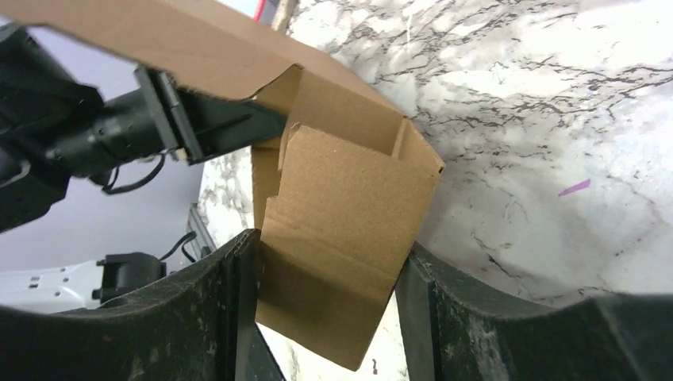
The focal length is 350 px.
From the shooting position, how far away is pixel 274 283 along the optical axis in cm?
13.0

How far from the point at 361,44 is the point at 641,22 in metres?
0.179

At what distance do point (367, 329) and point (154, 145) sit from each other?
0.261 meters

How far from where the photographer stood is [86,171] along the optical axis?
305 millimetres

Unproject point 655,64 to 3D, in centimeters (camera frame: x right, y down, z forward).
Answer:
(10.7, -4.3, 11.5)

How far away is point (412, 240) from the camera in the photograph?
11.3 cm

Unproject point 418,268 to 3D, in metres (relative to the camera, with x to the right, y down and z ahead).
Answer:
(0.022, 0.021, 0.097)

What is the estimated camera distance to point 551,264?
0.446ft

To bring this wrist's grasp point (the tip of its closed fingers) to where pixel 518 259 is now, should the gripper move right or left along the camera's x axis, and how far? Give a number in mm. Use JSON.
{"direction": "right", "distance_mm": 82}

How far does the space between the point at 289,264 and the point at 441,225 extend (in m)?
0.093

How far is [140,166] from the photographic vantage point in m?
0.675

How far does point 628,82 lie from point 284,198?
0.129 metres

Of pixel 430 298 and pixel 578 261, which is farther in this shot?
pixel 578 261

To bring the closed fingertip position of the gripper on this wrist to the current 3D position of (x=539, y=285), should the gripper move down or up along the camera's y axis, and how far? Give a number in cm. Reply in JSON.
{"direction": "down", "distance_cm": 1.9}

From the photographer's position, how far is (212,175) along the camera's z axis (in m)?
0.628

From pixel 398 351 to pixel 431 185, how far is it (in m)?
0.134

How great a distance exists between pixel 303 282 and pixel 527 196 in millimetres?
101

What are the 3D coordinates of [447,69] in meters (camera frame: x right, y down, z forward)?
(0.060, -0.068, 0.191)

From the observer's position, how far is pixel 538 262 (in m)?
0.140

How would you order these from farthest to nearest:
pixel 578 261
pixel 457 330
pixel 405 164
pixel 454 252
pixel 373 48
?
1. pixel 373 48
2. pixel 454 252
3. pixel 578 261
4. pixel 405 164
5. pixel 457 330

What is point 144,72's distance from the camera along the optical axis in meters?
0.267

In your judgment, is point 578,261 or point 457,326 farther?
point 578,261

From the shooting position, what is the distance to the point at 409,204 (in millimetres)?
110

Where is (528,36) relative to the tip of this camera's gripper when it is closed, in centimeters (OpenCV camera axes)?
(9.1, -8.9, 0.4)

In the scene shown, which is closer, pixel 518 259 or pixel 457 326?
pixel 457 326

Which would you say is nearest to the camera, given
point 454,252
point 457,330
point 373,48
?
point 457,330

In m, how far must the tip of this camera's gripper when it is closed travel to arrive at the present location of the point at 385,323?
0.094
